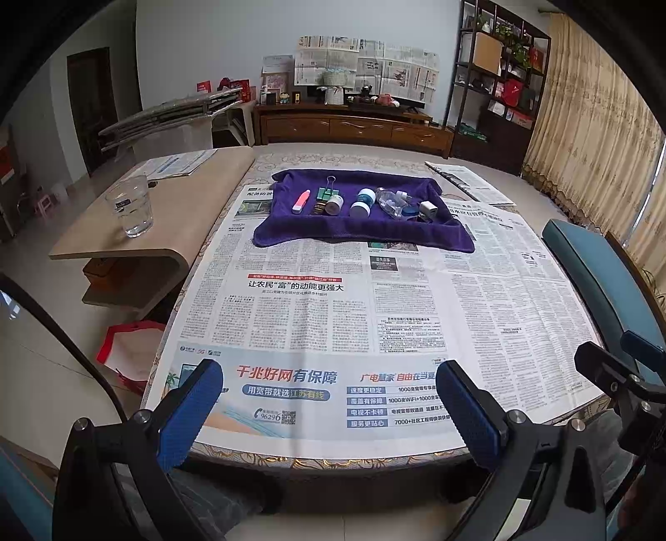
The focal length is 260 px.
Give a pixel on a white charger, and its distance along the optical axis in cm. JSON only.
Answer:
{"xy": [429, 208], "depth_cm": 46.7}

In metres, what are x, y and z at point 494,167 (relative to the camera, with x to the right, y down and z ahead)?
(1.827, -1.358, 2.164)

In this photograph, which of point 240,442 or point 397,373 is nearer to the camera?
point 240,442

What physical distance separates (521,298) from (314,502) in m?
0.647

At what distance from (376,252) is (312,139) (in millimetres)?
2073

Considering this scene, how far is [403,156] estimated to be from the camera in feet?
6.370

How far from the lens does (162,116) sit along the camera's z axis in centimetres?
98.4

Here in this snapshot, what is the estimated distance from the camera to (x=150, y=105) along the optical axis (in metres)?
1.780

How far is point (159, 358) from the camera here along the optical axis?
0.866 feet

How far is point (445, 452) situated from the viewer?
21.0 centimetres

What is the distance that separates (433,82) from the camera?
1.638 m

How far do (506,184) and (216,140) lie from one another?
2803 mm

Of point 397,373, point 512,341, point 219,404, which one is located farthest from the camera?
point 512,341

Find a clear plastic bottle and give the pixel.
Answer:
[391, 201]

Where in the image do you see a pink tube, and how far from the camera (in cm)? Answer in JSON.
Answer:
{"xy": [301, 201], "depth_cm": 47.9}

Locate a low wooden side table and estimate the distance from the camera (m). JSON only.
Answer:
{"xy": [170, 215], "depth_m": 0.397}

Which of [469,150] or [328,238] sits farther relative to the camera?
[469,150]

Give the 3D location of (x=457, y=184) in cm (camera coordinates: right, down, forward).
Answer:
(37.6, -30.9, 63.7)

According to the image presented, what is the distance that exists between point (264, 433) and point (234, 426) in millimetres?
32

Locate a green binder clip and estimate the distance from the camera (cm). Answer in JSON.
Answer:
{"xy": [329, 190], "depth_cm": 49.6}

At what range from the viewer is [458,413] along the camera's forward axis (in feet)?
0.273

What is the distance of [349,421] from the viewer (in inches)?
9.31

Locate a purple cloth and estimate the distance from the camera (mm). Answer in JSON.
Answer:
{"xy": [358, 233], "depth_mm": 417}
